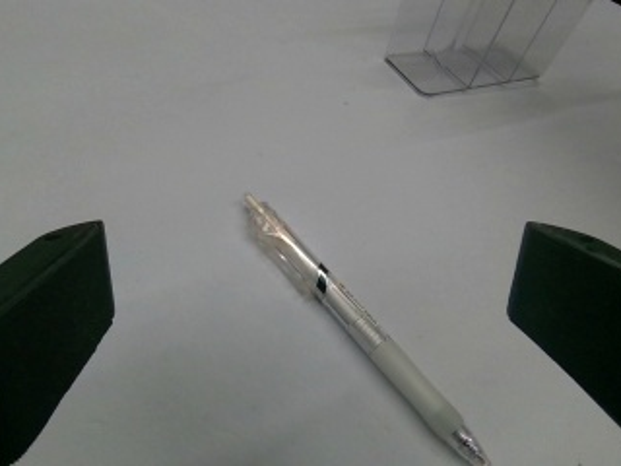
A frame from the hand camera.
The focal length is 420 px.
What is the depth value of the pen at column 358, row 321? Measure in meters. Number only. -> 0.177
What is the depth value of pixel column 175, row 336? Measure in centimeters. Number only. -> 16.3
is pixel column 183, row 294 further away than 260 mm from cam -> No.
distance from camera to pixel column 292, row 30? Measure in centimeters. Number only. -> 34.7
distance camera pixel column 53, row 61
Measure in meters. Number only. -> 0.259
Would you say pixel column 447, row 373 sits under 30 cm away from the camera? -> Yes.
